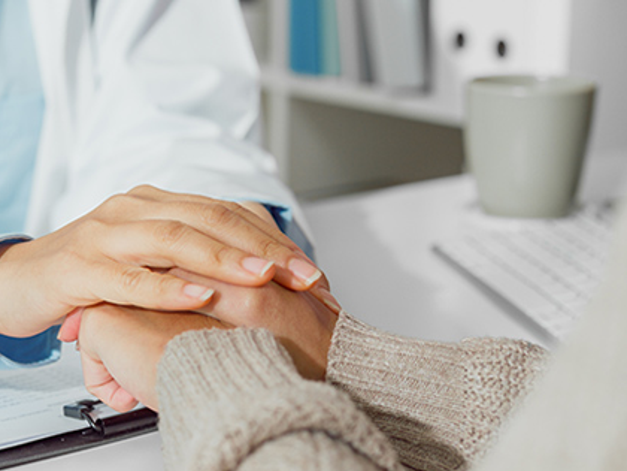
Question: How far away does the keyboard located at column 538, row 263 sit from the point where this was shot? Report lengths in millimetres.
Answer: 952 mm

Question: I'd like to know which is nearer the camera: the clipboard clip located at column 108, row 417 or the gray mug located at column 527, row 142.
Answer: the clipboard clip

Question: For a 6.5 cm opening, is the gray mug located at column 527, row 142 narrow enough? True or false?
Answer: false

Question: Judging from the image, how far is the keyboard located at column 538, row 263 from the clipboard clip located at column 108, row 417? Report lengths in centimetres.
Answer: 39.3 cm

